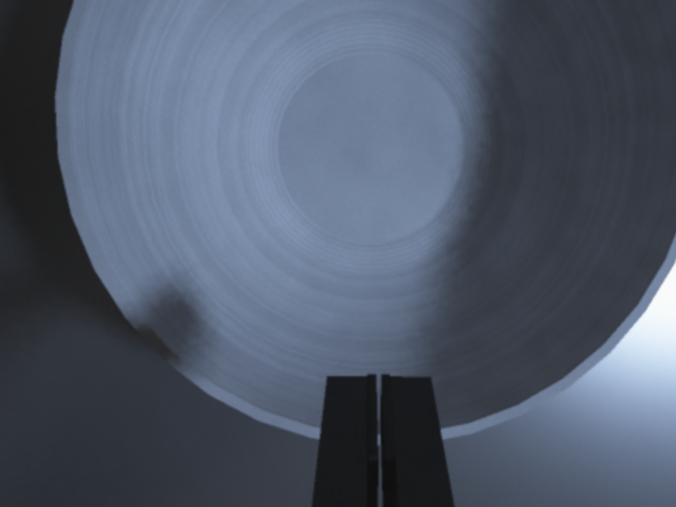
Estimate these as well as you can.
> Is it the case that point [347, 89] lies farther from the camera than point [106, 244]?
yep
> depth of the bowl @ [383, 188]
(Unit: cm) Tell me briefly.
The bowl @ [383, 188] lies at roughly 20.7 centimeters from the camera.
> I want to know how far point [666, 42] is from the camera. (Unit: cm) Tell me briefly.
In camera coordinates, point [666, 42] has a depth of 15.2 centimeters.
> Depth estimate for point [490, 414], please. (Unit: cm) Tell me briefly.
The camera is separated from point [490, 414] by 15.3 centimeters.
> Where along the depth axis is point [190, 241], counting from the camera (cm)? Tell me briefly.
Point [190, 241] lies at roughly 18.1 centimeters from the camera.
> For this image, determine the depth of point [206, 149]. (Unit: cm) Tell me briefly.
Measured from the camera, point [206, 149] is 19.1 centimeters away.
